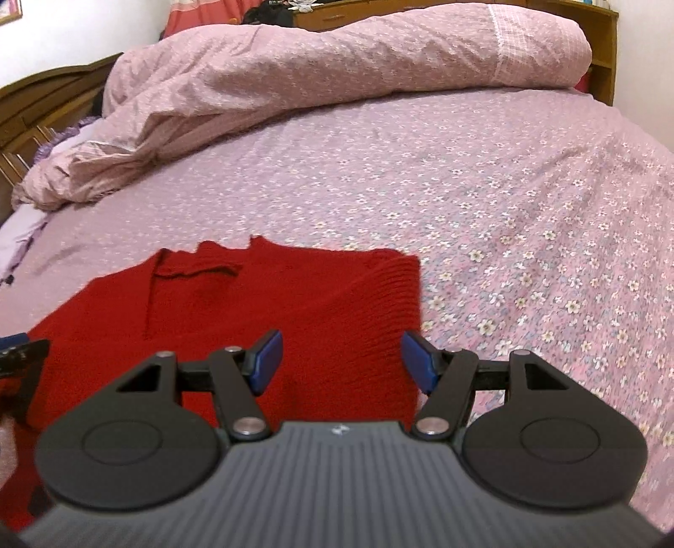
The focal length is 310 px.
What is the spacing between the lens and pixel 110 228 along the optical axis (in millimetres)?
450

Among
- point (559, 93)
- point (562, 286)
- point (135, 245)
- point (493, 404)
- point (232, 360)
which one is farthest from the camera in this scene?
point (559, 93)

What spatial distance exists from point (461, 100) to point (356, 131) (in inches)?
8.44

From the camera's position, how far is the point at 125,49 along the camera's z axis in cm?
145.3

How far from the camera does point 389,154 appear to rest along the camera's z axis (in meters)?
0.386

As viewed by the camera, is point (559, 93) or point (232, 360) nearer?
point (232, 360)

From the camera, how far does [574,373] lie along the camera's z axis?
0.144 metres

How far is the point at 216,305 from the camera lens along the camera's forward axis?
0.245 metres

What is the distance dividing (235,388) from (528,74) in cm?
71.1

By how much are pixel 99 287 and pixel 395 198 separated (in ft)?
1.179

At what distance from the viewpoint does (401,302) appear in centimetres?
18.3

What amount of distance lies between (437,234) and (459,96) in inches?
15.77

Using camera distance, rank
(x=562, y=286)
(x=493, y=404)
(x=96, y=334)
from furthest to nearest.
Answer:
1. (x=96, y=334)
2. (x=562, y=286)
3. (x=493, y=404)

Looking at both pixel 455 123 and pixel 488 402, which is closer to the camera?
pixel 488 402

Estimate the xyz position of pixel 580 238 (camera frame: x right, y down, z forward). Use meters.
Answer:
(0.205, -0.017, 0.212)

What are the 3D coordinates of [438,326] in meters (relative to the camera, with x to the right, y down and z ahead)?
(0.063, 0.044, 0.196)

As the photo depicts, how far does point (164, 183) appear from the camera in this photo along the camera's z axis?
518 mm

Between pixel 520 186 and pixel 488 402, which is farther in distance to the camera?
pixel 520 186

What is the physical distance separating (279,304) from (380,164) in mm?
225

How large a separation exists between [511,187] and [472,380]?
272 mm

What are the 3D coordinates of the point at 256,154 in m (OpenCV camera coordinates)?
(-0.141, -0.173, 0.486)

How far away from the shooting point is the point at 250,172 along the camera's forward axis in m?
0.442

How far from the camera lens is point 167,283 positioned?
0.925 ft
